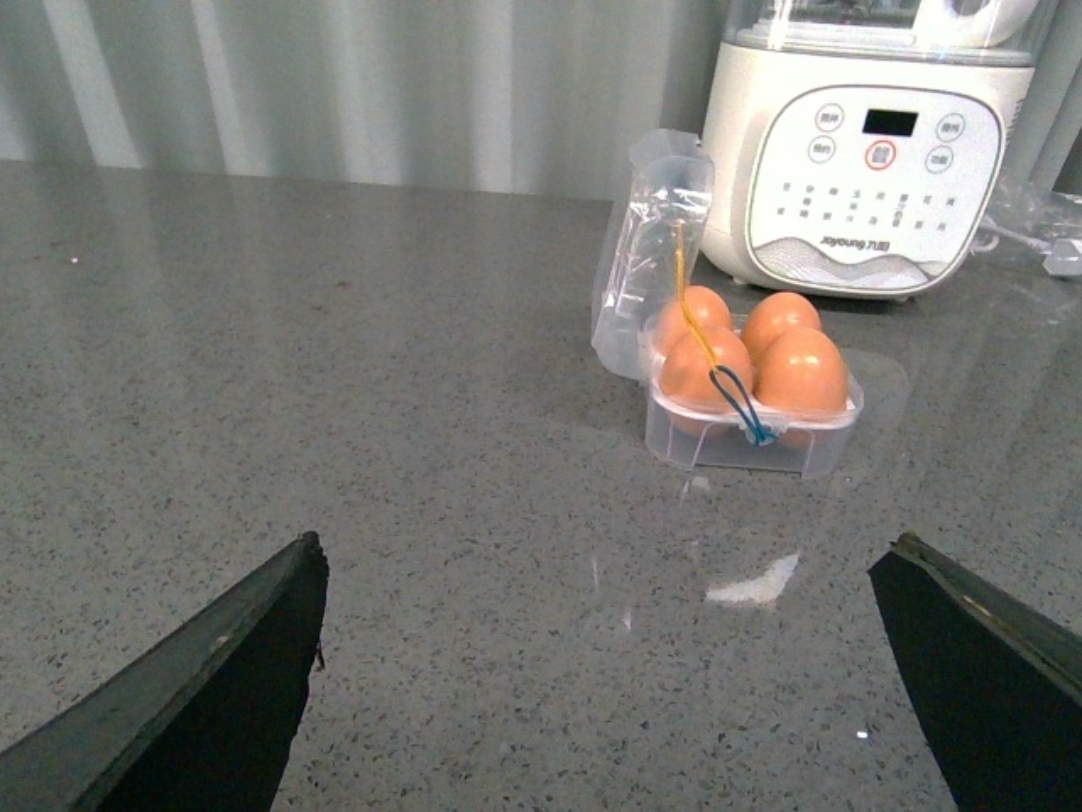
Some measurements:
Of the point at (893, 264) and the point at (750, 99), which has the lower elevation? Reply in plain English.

The one that's lower is the point at (893, 264).

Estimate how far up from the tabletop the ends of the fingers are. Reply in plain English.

To bring its tips level with the tabletop, the hand must descend 12.0 cm.

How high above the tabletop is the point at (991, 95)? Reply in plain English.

Relative to the tabletop, the height of the point at (991, 95) is 15.3 cm.

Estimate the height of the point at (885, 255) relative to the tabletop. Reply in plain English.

Relative to the tabletop, the height of the point at (885, 255) is 5.0 cm.

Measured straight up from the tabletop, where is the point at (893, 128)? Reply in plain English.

The point at (893, 128) is 13.1 cm above the tabletop.

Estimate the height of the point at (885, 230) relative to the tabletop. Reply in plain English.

Measured up from the tabletop, the point at (885, 230) is at 6.7 cm.

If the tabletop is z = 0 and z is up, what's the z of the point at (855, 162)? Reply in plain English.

The point at (855, 162) is 10.9 cm above the tabletop.

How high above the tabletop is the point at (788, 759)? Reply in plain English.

The point at (788, 759) is 0.0 cm above the tabletop.

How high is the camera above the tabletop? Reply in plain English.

The camera is 19.2 cm above the tabletop.

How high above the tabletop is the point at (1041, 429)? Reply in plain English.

The point at (1041, 429) is 0.0 cm above the tabletop.

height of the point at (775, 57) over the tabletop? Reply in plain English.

The point at (775, 57) is 16.5 cm above the tabletop.

